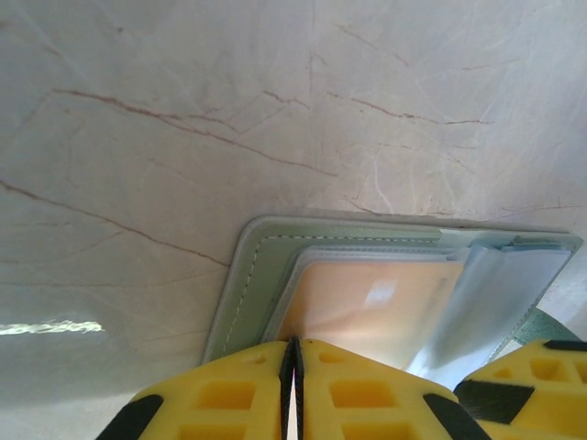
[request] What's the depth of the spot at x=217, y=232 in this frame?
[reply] Estimated at 0.069m.
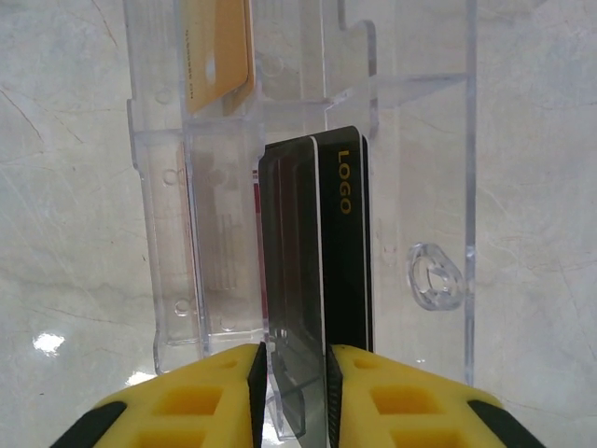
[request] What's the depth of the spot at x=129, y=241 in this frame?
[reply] Estimated at 0.173m.
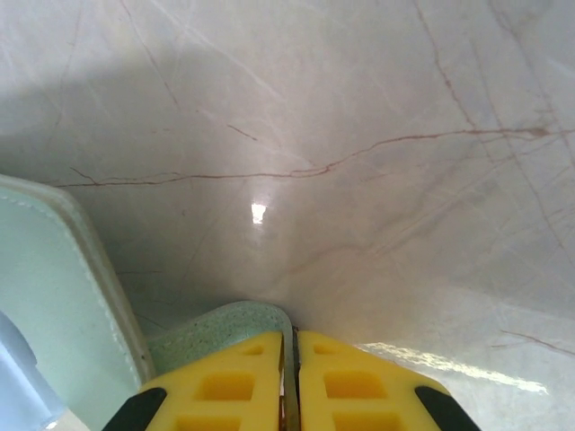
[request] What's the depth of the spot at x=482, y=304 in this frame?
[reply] Estimated at 0.075m.
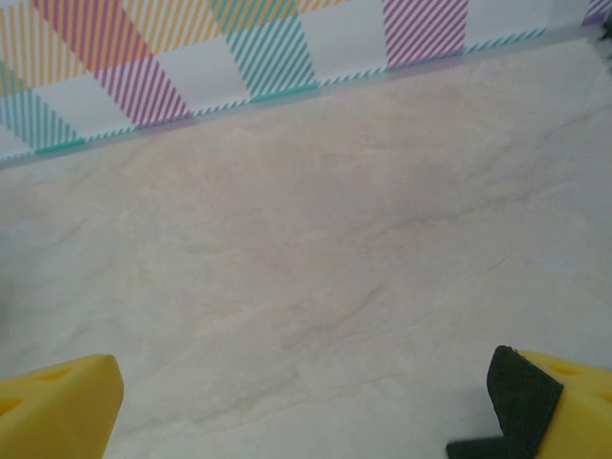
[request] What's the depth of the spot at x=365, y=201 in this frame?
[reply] Estimated at 0.352m.
